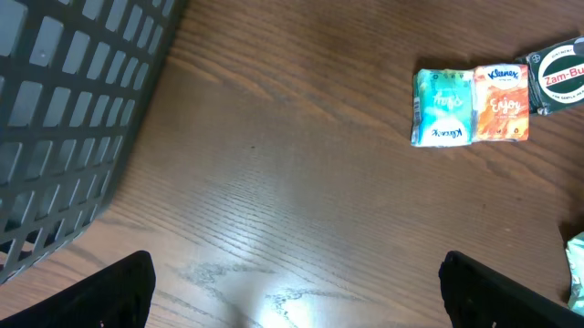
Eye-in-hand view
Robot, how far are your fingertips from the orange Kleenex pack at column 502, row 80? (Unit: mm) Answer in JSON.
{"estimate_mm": 295}

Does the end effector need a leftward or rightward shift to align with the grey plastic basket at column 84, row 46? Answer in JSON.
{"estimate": "left"}

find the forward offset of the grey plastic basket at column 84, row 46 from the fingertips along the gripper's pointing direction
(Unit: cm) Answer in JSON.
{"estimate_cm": 13}

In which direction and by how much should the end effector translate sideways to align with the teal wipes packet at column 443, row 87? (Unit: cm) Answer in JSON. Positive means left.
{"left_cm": -14}

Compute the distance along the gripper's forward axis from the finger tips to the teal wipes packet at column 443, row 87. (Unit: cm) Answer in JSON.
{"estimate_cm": 22}

